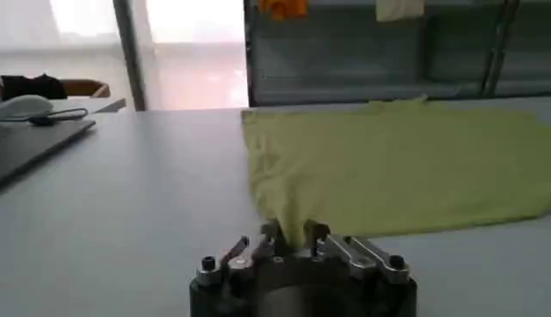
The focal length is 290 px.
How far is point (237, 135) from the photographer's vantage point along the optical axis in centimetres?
46.1

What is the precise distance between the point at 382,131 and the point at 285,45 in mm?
1147

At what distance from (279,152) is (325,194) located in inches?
4.81

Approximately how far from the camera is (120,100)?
0.781 meters

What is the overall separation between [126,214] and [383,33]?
1.579 metres

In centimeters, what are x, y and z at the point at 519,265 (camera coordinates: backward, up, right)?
(-18.7, -6.9, 16.1)

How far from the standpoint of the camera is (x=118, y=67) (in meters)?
1.688

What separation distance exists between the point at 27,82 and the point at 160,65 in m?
0.643

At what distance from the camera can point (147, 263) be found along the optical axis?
0.197m

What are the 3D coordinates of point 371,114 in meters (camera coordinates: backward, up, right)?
(-0.562, 0.095, 0.188)

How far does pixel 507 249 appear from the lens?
202mm

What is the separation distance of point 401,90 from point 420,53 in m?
0.470

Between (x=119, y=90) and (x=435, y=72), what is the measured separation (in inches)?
72.65

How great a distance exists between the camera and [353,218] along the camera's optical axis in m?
0.240

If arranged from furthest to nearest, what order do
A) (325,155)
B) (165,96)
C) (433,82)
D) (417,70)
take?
1. (165,96)
2. (417,70)
3. (433,82)
4. (325,155)

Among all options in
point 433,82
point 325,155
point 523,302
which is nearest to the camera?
point 523,302

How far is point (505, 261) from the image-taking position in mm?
190

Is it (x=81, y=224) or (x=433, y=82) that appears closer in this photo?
(x=81, y=224)

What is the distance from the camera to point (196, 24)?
158.7 centimetres

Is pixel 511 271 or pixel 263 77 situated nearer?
pixel 511 271

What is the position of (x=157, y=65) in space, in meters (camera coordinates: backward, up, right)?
(-1.676, 0.575, -0.702)

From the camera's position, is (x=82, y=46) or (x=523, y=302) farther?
(x=82, y=46)

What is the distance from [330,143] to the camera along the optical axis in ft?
1.348
